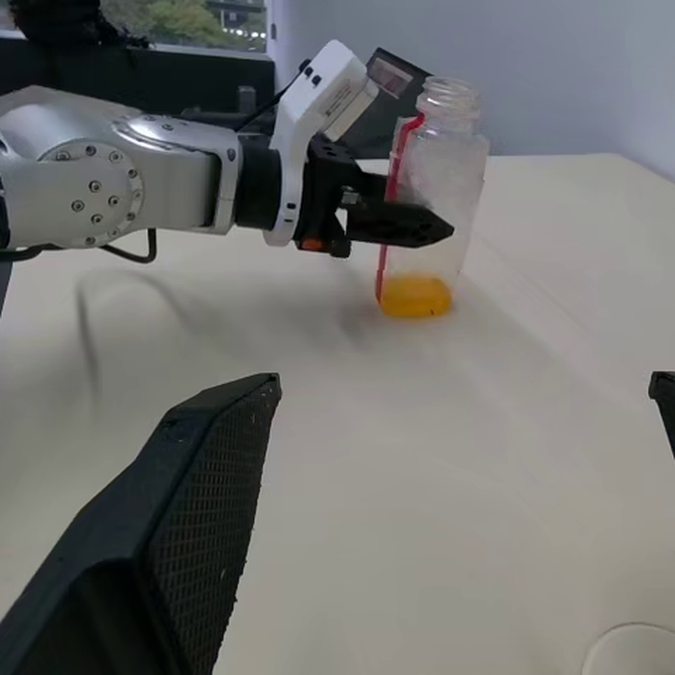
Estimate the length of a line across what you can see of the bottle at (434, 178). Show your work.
True size ≈ 15.9 cm
Opposite edges: (411, 316), (452, 79)
Size in pixels = √((452 - 411)² + (316 - 79)²) = 241 px
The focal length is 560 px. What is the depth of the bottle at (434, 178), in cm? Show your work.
Distance = focal length · true size / size in pixels = 560 · 15.9 / 241 = 36.9 cm
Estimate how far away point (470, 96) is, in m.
0.335
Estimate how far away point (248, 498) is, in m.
0.085
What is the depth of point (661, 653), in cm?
22.6
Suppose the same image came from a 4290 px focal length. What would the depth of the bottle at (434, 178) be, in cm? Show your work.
Distance = focal length · true size / size in pixels = 4290 · 15.9 / 241 = 283.0 cm
